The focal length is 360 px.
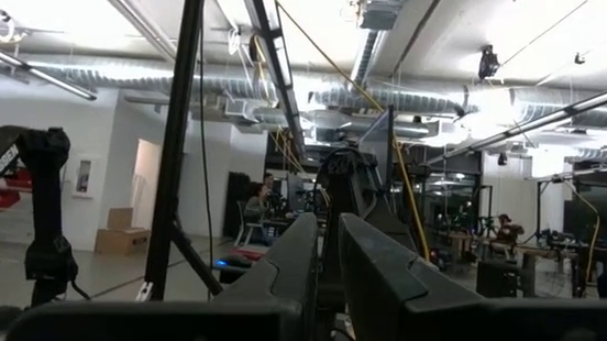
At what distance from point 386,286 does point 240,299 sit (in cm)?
2.6

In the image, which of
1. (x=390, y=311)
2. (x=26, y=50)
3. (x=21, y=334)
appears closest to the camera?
(x=21, y=334)

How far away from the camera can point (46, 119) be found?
15.294ft

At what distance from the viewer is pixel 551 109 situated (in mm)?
3920

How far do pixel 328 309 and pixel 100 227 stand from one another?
15.771 feet

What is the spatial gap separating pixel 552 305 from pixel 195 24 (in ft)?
2.700

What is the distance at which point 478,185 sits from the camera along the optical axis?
16.400 feet

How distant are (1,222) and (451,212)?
584.4cm

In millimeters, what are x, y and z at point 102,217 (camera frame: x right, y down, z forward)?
(-2675, 623, 4681)

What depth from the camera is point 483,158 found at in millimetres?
5059

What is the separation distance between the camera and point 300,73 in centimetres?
415.3

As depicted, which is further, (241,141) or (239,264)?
(241,141)

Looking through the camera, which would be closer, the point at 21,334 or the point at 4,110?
the point at 21,334

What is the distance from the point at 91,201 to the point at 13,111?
160.4 centimetres

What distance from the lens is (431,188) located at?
16.658ft

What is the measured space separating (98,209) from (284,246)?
17.559 ft

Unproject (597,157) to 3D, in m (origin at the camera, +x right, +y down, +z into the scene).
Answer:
(3.808, -0.164, 4.626)

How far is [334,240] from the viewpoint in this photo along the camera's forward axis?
0.713m

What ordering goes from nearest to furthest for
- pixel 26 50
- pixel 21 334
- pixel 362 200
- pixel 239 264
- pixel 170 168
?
1. pixel 21 334
2. pixel 362 200
3. pixel 170 168
4. pixel 239 264
5. pixel 26 50

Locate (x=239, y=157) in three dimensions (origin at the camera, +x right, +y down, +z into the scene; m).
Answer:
(-0.984, -0.194, 5.422)

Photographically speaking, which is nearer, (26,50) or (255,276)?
(255,276)

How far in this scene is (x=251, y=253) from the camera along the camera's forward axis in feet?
4.484

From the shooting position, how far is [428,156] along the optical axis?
5214 millimetres
